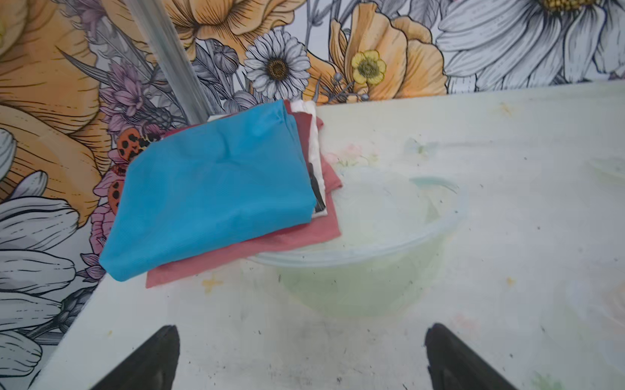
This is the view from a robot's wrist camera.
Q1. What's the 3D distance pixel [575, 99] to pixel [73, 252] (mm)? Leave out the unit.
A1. 720

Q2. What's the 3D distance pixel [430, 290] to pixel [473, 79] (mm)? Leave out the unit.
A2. 376

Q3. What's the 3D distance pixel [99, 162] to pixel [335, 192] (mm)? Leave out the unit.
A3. 340

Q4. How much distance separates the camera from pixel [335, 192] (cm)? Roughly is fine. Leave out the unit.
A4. 34

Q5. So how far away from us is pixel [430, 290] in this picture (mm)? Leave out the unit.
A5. 240

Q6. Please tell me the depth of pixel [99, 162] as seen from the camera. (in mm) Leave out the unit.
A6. 356

